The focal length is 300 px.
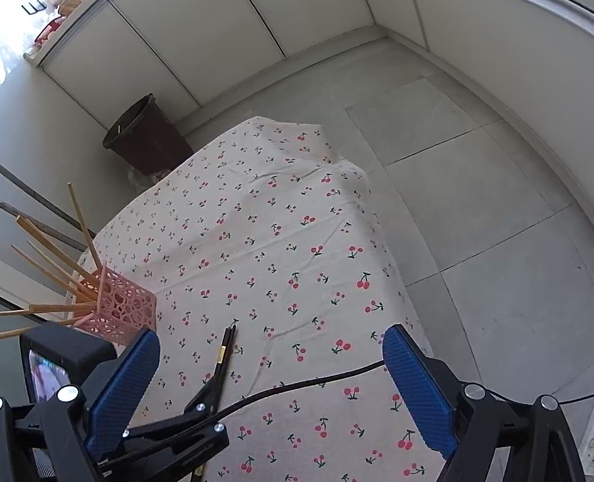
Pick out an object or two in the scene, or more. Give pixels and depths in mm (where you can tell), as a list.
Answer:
- black chopsticks (224, 355): 301 mm
- brown bin (146, 134): 890 mm
- black cable (302, 383)
- pink holder (122, 306): 330 mm

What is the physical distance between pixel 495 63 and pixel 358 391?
0.685 meters

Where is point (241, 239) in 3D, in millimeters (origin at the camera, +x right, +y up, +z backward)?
(-72, 2, -383)

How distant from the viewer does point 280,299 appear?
0.316 meters

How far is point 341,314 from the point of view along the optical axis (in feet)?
0.915

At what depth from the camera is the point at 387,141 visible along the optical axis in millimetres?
729

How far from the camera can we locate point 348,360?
0.830 ft

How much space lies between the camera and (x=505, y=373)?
0.372 metres

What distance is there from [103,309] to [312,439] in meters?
0.274

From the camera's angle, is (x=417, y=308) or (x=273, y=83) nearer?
(x=417, y=308)

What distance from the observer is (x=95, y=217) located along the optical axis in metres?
0.877

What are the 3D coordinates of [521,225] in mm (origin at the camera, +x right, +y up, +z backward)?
(452, 35, -475)

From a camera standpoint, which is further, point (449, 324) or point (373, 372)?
point (449, 324)

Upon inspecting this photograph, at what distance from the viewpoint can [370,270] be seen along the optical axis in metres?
0.291

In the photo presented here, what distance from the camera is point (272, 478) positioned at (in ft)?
0.706

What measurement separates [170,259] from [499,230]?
1.960 ft

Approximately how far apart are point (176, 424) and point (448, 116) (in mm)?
857

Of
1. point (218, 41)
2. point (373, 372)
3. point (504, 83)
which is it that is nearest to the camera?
point (373, 372)
